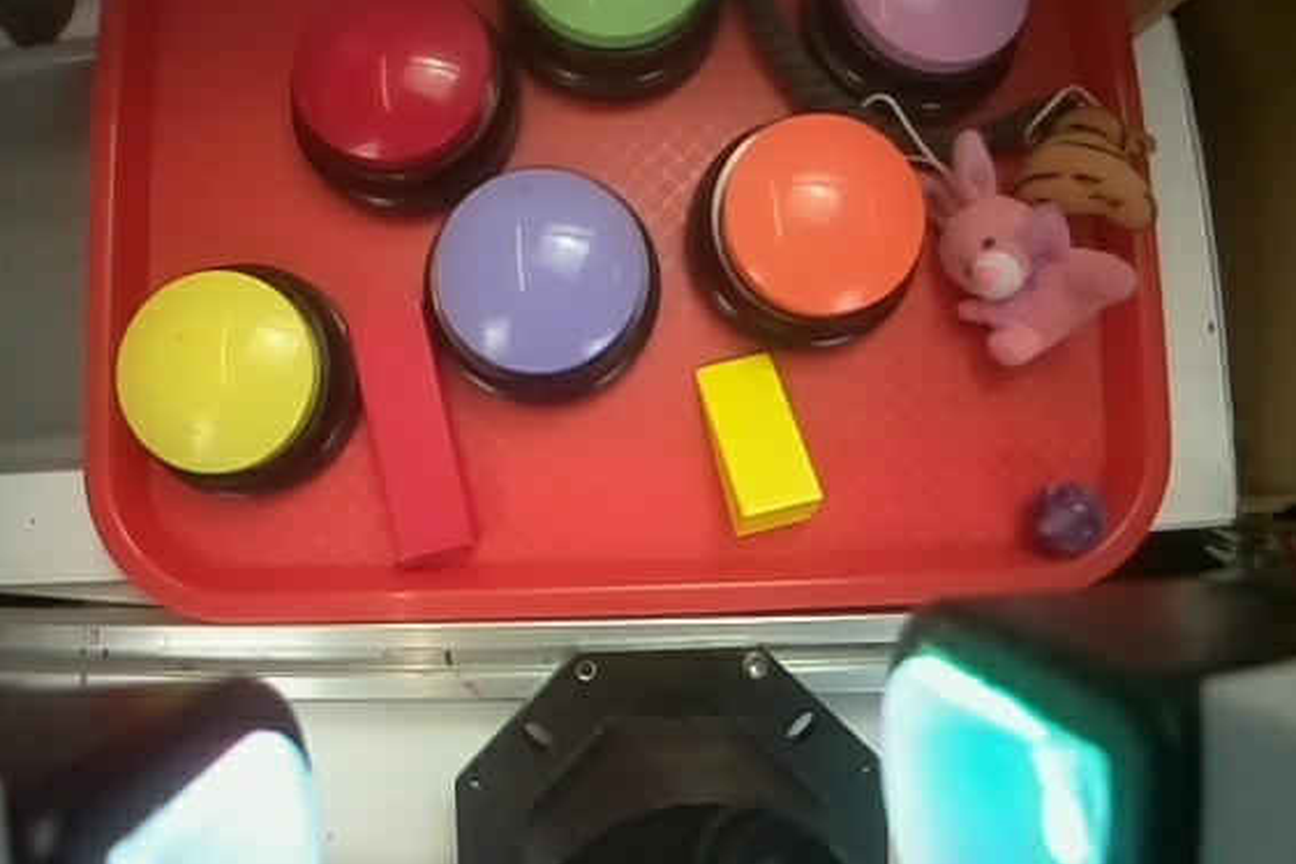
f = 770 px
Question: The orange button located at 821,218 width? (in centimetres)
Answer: Somewhere near 7.4 cm.

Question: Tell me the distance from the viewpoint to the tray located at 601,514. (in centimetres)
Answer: Estimated at 31.3 cm.

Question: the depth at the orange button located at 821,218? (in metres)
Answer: Looks like 0.271 m.

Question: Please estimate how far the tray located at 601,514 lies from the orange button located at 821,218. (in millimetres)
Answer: Approximately 141 mm.

